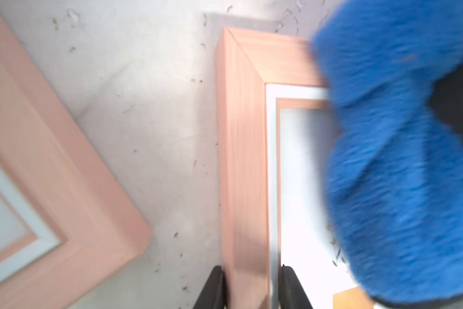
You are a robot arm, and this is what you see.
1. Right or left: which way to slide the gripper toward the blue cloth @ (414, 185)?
right
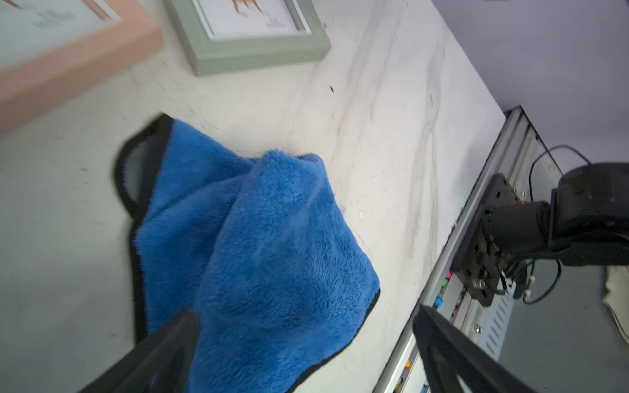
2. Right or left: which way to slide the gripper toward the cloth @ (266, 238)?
left
